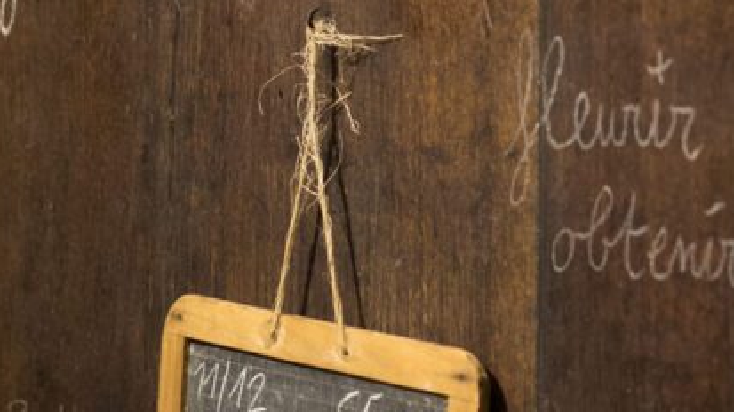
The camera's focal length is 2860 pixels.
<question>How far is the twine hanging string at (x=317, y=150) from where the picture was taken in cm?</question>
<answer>About 140 cm from the camera.</answer>
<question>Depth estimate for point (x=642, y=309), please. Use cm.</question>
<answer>Close to 128 cm.</answer>
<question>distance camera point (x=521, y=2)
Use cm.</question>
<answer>It's 132 cm away.</answer>
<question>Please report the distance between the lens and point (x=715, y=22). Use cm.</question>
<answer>About 126 cm from the camera.</answer>
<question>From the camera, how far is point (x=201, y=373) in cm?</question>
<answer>144 cm.</answer>
